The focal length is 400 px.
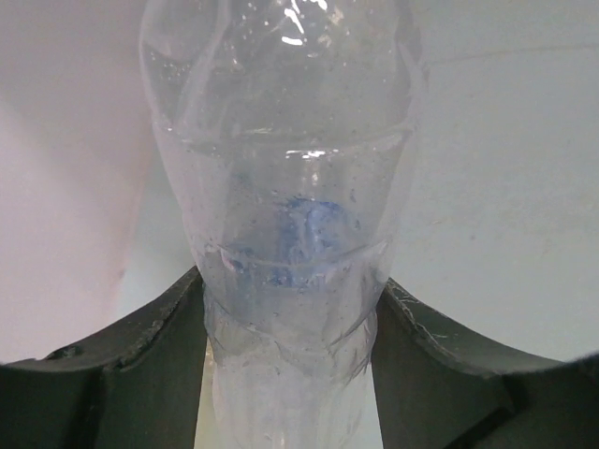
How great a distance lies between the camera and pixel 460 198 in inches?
11.54

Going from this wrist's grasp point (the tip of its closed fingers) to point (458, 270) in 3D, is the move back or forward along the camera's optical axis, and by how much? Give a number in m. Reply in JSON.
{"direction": "forward", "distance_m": 0.137}

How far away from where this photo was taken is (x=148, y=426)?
80 millimetres

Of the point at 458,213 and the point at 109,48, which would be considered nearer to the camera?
the point at 458,213

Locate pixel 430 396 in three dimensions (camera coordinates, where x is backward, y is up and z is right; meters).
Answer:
(-0.073, -0.031, 0.024)

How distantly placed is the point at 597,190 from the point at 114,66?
2.102 feet

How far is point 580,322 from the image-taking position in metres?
0.233

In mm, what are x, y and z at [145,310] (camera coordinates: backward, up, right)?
(-101, -22, -39)

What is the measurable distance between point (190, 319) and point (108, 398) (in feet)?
0.158

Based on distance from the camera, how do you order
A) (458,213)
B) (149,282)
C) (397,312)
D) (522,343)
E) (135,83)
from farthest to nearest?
(135,83) > (149,282) > (458,213) > (522,343) > (397,312)

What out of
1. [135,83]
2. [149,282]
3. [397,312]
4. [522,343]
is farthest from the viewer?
[135,83]

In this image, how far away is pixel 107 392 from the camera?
0.063m

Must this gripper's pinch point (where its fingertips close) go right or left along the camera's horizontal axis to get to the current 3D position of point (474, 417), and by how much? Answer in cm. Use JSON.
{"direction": "right", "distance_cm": 2.8}

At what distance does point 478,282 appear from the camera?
27.6cm

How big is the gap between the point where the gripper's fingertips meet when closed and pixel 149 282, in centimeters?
50.8

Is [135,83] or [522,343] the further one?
[135,83]

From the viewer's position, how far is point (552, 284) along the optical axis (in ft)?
0.805

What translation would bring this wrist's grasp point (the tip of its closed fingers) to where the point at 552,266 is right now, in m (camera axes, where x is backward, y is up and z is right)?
(-0.097, -0.008, 0.159)

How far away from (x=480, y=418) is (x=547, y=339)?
230 mm

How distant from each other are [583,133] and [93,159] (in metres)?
0.625

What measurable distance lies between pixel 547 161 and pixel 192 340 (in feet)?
0.822

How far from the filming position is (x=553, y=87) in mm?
262

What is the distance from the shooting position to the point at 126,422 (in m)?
0.070

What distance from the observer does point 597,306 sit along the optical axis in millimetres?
229

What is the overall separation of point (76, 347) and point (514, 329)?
0.842 ft

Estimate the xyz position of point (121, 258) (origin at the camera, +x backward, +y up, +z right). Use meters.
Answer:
(-0.682, -0.058, -0.303)

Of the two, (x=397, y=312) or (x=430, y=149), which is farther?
(x=430, y=149)
